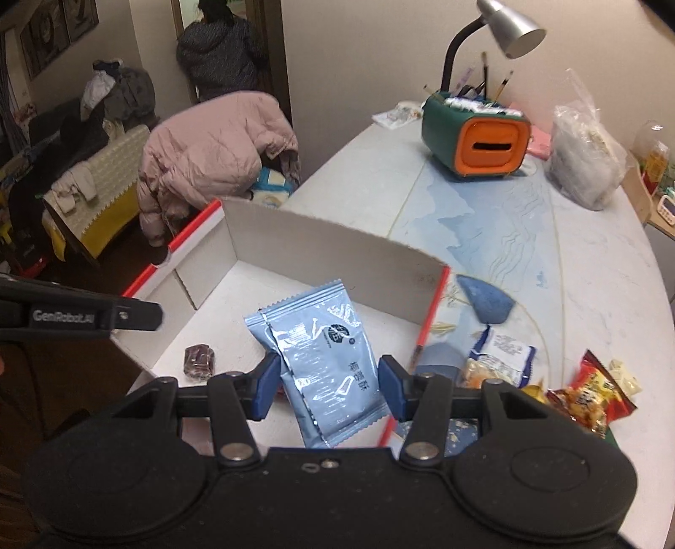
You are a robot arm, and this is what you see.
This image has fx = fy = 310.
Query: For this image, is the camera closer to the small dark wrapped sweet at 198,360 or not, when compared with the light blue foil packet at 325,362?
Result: No
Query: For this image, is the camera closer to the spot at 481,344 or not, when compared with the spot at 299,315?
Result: No
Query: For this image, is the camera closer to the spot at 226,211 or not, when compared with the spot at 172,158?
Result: Yes
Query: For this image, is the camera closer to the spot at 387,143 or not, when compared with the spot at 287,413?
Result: No
